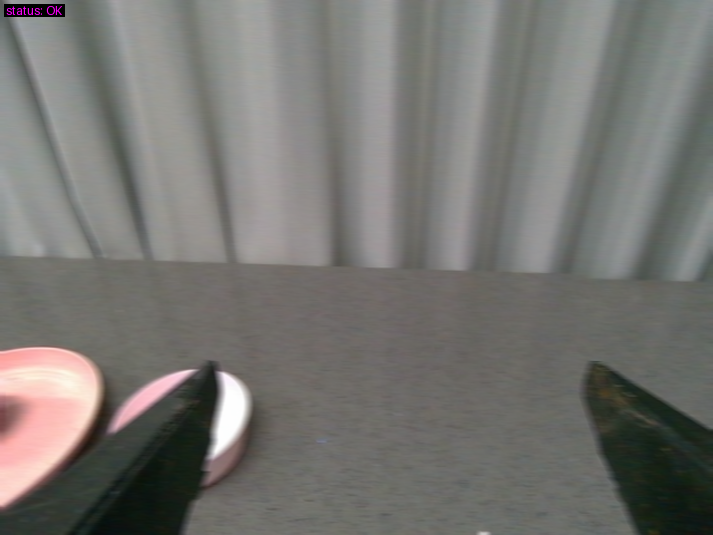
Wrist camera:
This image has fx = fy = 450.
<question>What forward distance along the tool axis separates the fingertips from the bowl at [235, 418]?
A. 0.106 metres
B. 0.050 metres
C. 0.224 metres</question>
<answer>C</answer>
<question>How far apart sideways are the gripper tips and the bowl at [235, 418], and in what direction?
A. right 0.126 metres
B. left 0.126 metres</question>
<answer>B</answer>
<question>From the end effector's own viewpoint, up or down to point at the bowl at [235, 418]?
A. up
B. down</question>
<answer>B</answer>
